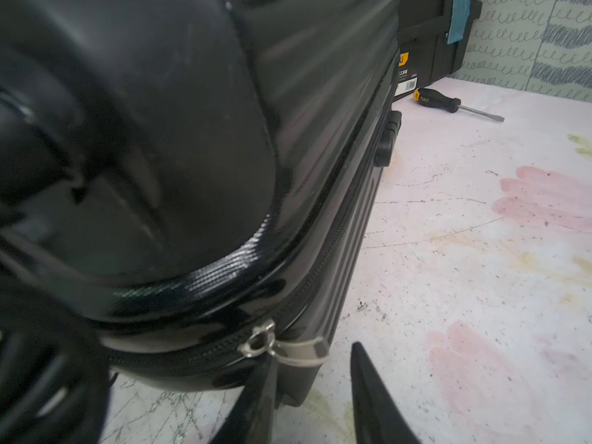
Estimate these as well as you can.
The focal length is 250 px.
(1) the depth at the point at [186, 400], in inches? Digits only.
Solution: 7.5
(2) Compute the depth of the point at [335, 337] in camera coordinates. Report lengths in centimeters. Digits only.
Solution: 19.7
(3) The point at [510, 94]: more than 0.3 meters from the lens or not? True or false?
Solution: true
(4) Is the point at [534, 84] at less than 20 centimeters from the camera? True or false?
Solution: false
